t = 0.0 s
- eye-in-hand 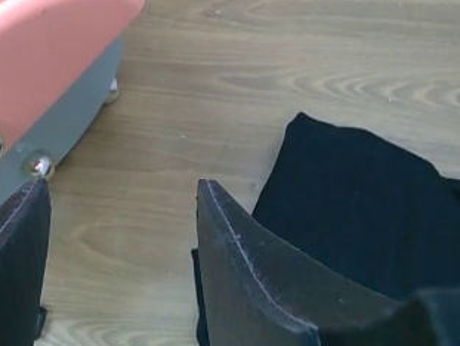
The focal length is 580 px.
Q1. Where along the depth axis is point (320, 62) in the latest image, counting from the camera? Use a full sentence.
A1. From the look of it, point (320, 62) in the latest image is 467 millimetres from the camera.

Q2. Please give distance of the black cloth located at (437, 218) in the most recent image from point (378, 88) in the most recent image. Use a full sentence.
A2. A string stretched from the black cloth located at (437, 218) in the most recent image to point (378, 88) in the most recent image would measure 110 millimetres.

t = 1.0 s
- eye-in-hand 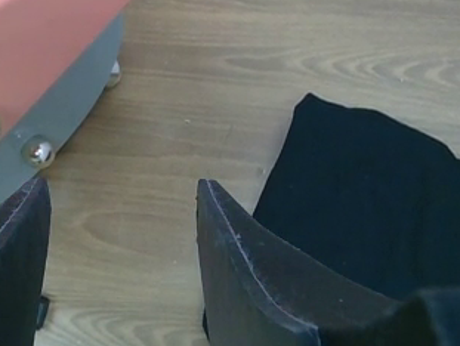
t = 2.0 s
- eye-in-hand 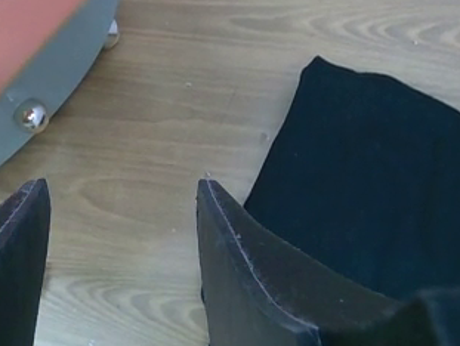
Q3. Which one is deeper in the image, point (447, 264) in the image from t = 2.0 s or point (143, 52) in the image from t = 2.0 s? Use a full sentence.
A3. Comparing point (143, 52) in the image from t = 2.0 s with point (447, 264) in the image from t = 2.0 s, the object at greater depth is point (143, 52) in the image from t = 2.0 s.

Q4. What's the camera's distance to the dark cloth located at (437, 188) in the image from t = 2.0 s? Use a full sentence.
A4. The camera sees the dark cloth located at (437, 188) in the image from t = 2.0 s at a depth of 373 millimetres.

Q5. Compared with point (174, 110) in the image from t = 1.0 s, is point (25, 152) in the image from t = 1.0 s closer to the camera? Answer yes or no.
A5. yes

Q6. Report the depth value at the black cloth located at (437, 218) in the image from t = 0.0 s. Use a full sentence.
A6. The black cloth located at (437, 218) in the image from t = 0.0 s sits 407 millimetres from the camera.

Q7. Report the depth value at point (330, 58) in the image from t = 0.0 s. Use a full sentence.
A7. The camera depth at point (330, 58) in the image from t = 0.0 s is 467 millimetres.

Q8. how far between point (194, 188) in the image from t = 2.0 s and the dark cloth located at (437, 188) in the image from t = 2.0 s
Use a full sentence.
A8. The dark cloth located at (437, 188) in the image from t = 2.0 s lies at a distance from point (194, 188) in the image from t = 2.0 s of about 153 millimetres.

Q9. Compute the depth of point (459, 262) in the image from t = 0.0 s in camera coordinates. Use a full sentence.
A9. The estimated depth of point (459, 262) in the image from t = 0.0 s from the camera is 405 millimetres.

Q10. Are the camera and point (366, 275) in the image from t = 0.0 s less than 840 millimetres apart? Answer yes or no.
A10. yes

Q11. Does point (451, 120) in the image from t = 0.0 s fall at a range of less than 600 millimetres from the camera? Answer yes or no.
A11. yes

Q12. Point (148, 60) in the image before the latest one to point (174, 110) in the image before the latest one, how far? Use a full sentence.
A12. Measured in 3D, the distance from point (148, 60) in the image before the latest one to point (174, 110) in the image before the latest one is 48 millimetres.

